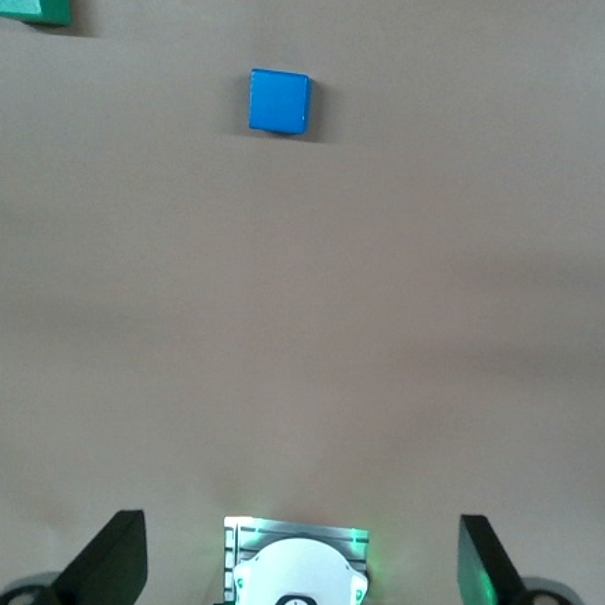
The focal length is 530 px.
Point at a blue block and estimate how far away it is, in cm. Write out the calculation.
Position in the image: (279, 92)
Edges: (276, 131), (282, 72)
Span in the image = √((282 − 276)² + (131 − 72)²) = 59 px
Physical span ≈ 5.0 cm
Depth = focal length × physical span ÷ span in the image = 530 × 5.0 ÷ 59 = 44.9 cm
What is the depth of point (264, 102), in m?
0.473
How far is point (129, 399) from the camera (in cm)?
64.9
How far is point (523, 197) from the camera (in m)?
0.544
